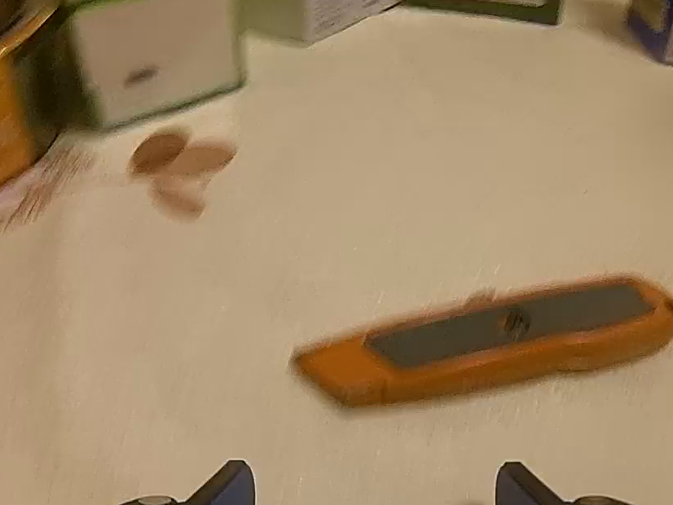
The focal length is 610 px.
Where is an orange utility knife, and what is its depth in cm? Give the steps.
Pixel: (485, 342)
Edges: (480, 296), (496, 385)
Size in pixels = √((496 - 480)² + (385 - 296)²) = 90 px
Real size ≈ 3.3 cm
Distance = focal length × real size / size in pixels = 610 × 3.3 / 90 = 22.4 cm
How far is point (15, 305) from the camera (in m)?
0.233
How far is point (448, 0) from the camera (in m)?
0.445
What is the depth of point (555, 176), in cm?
30.0
